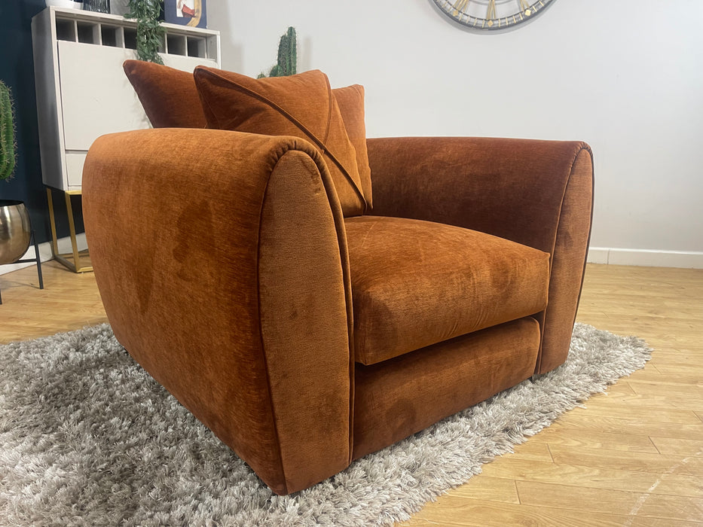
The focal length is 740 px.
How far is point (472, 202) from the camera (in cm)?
208.6
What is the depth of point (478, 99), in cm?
362.4
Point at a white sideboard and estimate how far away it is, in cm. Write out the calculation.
Pixel: (95, 82)
Edge pixels: (39, 138), (166, 23)
Span in pixels = √((166 - 39)² + (138 - 23)²) = 171 px
Physical span ≈ 72.8 cm
Distance from the camera = focal length × physical span / span in pixels = 740 × 72.8 / 171 = 315.0 cm
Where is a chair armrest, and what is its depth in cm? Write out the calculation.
Pixel: (230, 288)
Edge pixels: (152, 132), (324, 478)
Span in pixels = √((324 - 152)² + (478 - 132)²) = 386 px
Physical span ≈ 74.3 cm
Distance from the camera = focal length × physical span / span in pixels = 740 × 74.3 / 386 = 142.4 cm
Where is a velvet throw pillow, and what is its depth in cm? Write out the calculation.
Pixel: (285, 117)
Edge pixels: (198, 66), (365, 199)
Span in pixels = √((365 - 198)² + (199 - 66)²) = 213 px
Physical span ≈ 54.2 cm
Distance from the camera = focal length × physical span / span in pixels = 740 × 54.2 / 213 = 188.3 cm
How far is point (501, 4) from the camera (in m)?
3.500
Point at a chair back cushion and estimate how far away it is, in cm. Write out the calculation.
Pixel: (188, 112)
Edge pixels: (129, 80), (365, 141)
Span in pixels = √((365 - 129)² + (141 - 80)²) = 244 px
Physical span ≈ 62.6 cm
Distance from the camera = focal length × physical span / span in pixels = 740 × 62.6 / 244 = 189.9 cm
